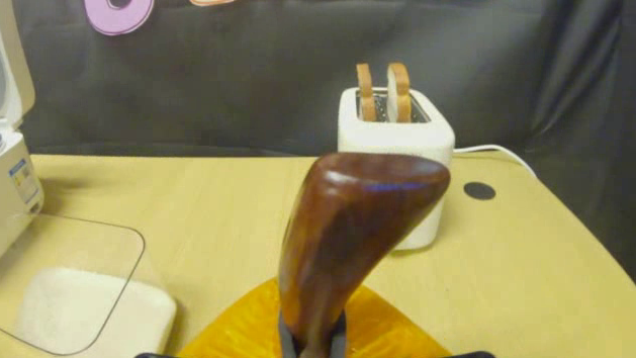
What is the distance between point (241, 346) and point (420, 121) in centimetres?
33.4

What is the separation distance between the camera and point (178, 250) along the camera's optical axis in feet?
1.22

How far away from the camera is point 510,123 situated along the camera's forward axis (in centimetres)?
57.9

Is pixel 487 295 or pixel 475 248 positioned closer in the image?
pixel 487 295

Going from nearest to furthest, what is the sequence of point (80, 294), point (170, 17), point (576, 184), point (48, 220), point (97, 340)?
point (97, 340) → point (80, 294) → point (48, 220) → point (170, 17) → point (576, 184)

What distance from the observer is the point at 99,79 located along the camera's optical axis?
61.8cm

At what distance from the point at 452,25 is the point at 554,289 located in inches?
20.75

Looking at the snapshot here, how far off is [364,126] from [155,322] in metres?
0.30

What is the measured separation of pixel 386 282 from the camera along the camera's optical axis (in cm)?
32.4

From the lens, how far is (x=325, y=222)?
0.07m

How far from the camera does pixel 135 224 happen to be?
41.0 centimetres

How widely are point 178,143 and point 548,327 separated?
774mm

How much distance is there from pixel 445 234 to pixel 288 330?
33.1 cm

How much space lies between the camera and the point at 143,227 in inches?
16.00

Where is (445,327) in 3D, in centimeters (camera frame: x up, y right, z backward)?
(-16.6, 12.2, -26.4)

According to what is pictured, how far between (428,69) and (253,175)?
0.39 meters

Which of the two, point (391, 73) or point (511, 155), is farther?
point (511, 155)

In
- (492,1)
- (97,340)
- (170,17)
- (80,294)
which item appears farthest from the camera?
(170,17)

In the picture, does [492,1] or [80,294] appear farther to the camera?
[492,1]

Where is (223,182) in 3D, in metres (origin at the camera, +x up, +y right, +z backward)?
(-0.009, -0.156, -0.520)

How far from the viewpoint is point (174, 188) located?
49.8cm

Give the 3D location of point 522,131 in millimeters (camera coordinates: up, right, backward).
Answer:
(102, 440, -584)

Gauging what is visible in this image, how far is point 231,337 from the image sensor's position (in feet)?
0.30
